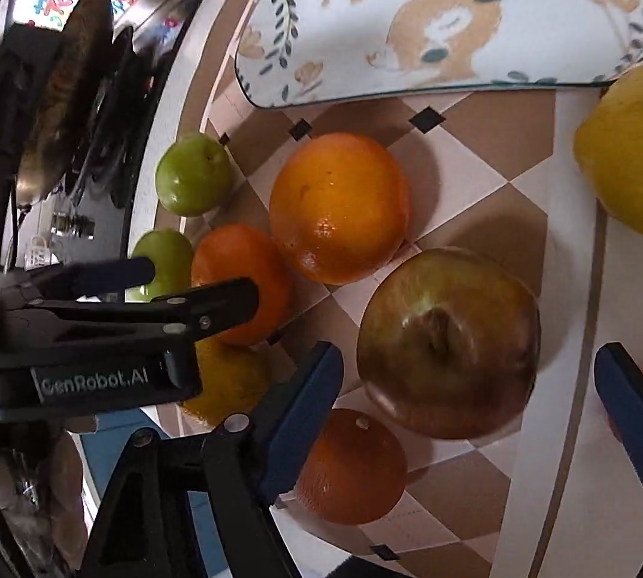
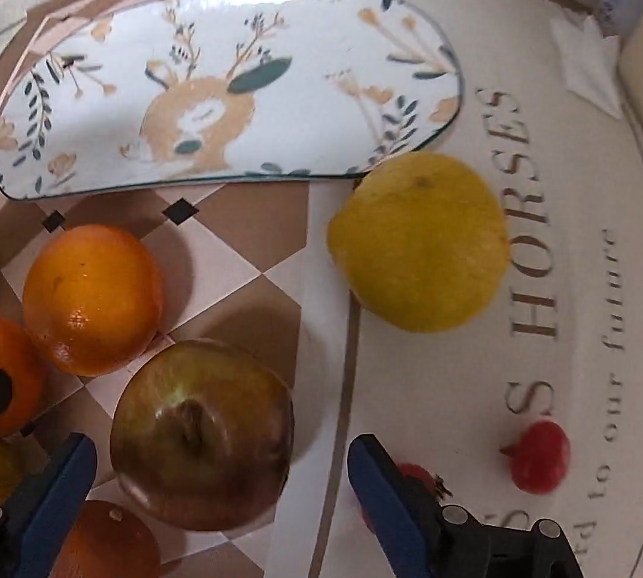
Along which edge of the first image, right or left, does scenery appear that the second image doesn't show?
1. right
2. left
2
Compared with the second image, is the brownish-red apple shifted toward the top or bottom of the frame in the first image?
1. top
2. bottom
1
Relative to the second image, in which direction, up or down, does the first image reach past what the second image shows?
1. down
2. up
1
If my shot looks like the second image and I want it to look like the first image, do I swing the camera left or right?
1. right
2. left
2
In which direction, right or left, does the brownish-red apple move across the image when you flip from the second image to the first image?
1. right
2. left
1
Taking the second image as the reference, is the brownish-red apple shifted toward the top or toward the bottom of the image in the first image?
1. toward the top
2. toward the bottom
1
